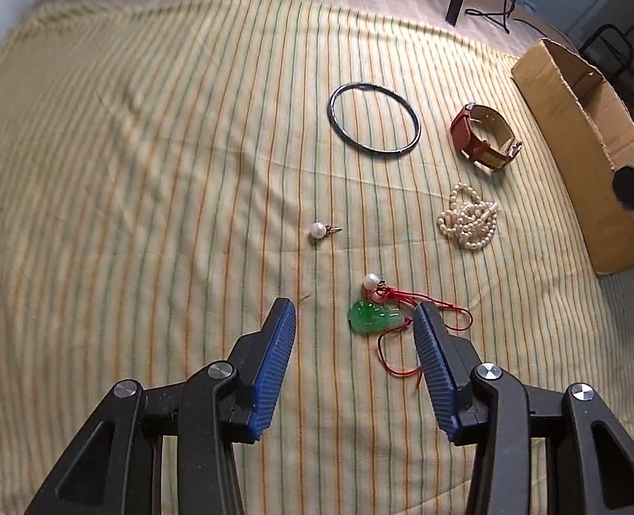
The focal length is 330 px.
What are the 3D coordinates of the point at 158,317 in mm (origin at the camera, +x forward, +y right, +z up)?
(148, -79, -31)

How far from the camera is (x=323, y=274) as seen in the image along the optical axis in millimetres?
174

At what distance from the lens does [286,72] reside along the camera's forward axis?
213 millimetres

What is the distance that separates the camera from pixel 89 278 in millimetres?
143

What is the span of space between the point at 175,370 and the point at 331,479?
9.4 centimetres

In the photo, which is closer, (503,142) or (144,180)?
(144,180)

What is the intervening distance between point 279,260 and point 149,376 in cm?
9.2

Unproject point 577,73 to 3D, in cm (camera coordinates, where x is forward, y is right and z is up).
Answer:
(27.4, 33.7, 23.5)

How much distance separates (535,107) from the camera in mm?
262

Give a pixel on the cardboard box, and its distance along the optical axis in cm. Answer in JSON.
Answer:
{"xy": [590, 144], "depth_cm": 20.0}

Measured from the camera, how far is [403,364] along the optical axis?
6.63 inches

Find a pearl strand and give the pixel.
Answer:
[470, 219]

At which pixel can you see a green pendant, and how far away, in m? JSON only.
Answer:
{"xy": [374, 315], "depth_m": 0.173}

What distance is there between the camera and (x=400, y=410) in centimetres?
15.9

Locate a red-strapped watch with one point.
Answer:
[484,136]

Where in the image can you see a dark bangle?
(375, 117)

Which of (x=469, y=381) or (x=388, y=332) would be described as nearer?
(x=469, y=381)

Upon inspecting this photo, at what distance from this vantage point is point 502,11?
0.382 m

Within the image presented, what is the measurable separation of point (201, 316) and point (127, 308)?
4.0 cm

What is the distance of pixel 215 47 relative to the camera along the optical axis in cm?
20.6

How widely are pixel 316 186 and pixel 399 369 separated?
0.373ft

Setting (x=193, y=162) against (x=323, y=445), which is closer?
(x=323, y=445)
